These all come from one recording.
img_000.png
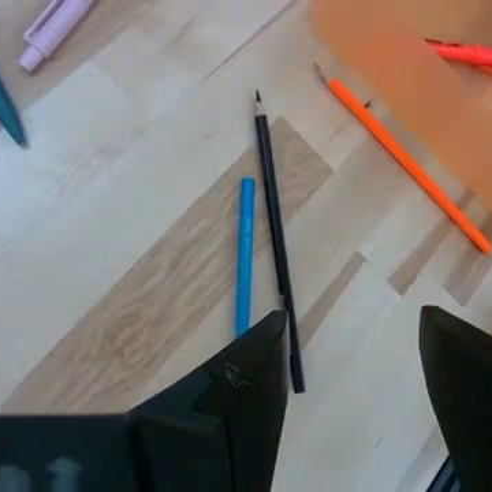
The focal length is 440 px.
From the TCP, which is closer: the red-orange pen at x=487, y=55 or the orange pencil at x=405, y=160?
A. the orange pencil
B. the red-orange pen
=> A
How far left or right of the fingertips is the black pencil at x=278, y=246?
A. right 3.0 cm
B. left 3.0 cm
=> B
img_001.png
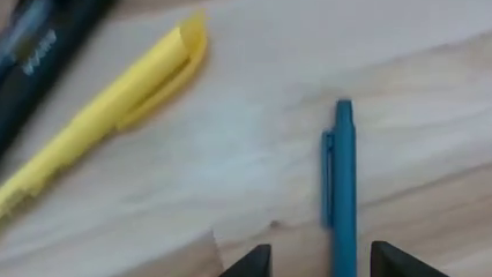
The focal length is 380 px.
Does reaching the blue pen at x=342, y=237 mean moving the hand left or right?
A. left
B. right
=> B
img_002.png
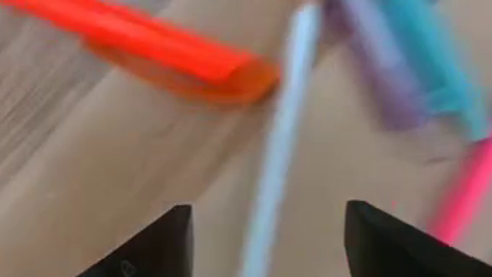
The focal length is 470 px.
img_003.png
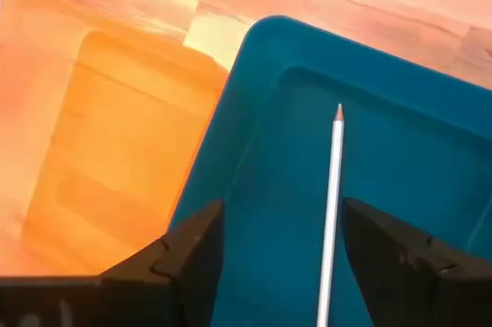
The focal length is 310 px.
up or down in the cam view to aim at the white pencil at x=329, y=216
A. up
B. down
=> B
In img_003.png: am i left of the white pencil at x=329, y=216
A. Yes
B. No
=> A
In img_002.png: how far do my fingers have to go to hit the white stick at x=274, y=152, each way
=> right 0.4 cm; up 0.7 cm; forward 2.8 cm
